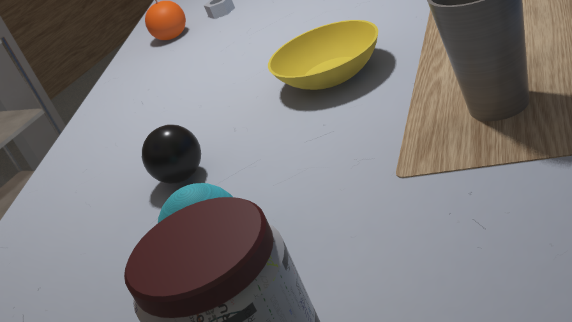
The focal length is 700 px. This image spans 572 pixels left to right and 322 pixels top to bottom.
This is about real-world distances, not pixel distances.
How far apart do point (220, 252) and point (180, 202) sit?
0.172m

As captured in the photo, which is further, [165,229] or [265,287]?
[165,229]

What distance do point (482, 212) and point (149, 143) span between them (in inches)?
12.42

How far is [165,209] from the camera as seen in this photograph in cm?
52.0

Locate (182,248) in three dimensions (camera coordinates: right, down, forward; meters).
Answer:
(-0.054, 0.045, 0.364)

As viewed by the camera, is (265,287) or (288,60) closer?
(265,287)

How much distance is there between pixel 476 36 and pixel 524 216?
0.145 metres

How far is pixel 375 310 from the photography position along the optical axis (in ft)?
1.469

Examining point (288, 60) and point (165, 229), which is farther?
point (288, 60)

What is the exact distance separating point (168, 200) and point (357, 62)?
0.269 metres

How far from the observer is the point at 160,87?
91.1 centimetres

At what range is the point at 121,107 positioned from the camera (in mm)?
900

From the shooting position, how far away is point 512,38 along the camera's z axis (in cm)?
53.4

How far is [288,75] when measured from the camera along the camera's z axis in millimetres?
767

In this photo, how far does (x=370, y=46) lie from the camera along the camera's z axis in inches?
27.77

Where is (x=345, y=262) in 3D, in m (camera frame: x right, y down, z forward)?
(0.042, 0.072, 0.496)

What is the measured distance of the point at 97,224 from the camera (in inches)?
26.26

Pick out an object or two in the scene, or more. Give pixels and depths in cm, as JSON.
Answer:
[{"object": "nut", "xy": [218, 7], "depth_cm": 106.4}, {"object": "ball", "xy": [171, 154], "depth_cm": 64.3}, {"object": "bowl", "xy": [325, 55], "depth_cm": 79.1}, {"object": "jar", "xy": [216, 268], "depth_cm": 33.9}]
